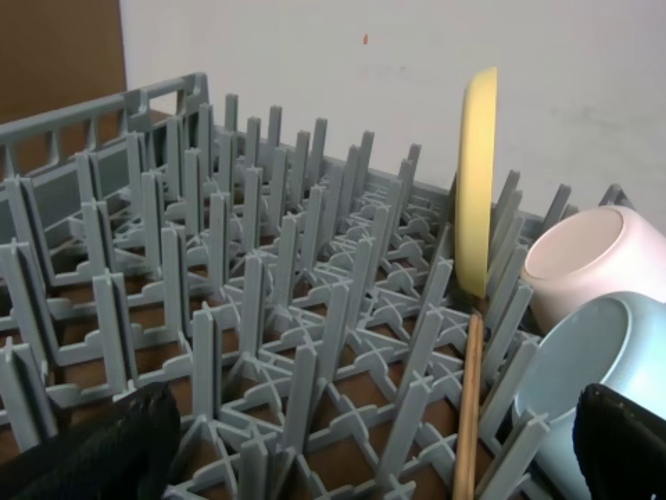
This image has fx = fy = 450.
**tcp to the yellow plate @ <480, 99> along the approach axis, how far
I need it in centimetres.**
About 23.2 centimeters.

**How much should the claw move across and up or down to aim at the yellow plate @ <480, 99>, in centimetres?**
Right: 7.0 centimeters; up: 3.3 centimeters.

